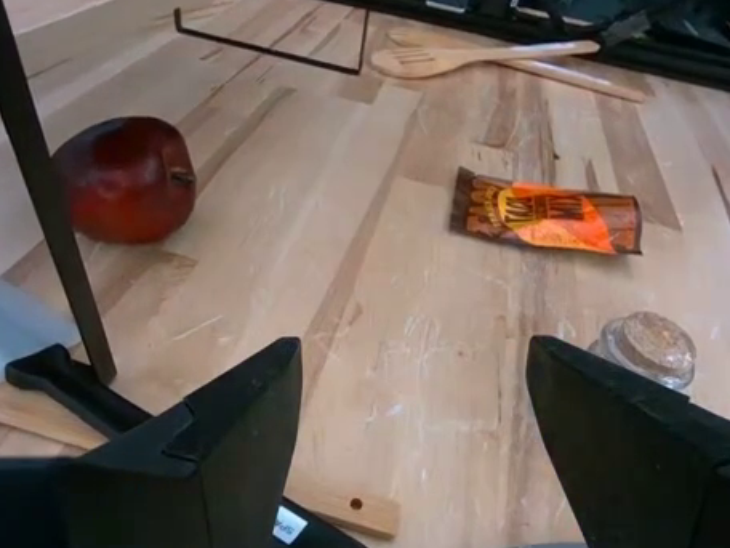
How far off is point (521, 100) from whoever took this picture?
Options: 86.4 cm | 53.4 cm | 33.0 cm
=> 53.4 cm
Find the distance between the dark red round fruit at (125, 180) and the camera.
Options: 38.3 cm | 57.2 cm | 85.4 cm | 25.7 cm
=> 25.7 cm
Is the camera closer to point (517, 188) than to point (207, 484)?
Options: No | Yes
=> No
